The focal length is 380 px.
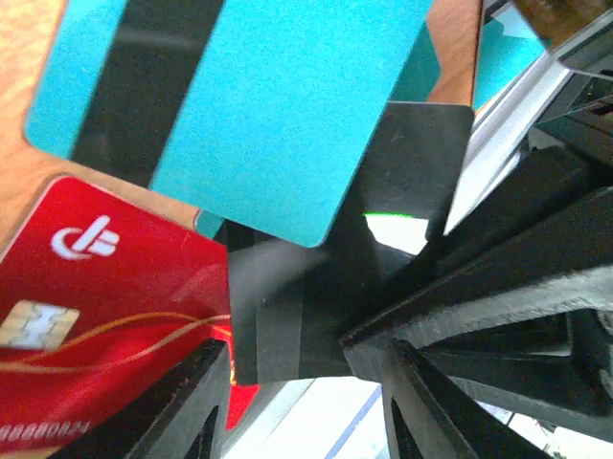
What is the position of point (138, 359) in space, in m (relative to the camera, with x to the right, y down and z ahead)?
(-0.037, 0.030, 0.084)

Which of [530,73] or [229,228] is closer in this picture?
[229,228]

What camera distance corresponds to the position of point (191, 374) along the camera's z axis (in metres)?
0.073

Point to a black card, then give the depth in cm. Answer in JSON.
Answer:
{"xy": [316, 297], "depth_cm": 10.3}

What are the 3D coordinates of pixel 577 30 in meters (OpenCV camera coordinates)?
(0.061, -0.044, 0.083)

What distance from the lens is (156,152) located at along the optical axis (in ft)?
0.210

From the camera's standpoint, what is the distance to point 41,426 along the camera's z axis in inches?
2.91

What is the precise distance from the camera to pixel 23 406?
0.070 metres

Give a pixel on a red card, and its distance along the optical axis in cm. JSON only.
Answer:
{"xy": [106, 288], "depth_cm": 7.2}

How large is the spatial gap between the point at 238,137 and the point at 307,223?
22 millimetres

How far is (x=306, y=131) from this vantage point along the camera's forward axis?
0.068 metres

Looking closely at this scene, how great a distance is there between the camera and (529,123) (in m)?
0.210

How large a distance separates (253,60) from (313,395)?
0.135 m

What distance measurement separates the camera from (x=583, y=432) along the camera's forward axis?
9.3 centimetres

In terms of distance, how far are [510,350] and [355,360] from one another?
0.045 metres

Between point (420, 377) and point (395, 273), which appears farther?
point (395, 273)

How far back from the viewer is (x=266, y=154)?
6.8 cm

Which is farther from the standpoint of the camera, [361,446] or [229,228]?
[361,446]

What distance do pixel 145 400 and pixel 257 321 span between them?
4.2cm
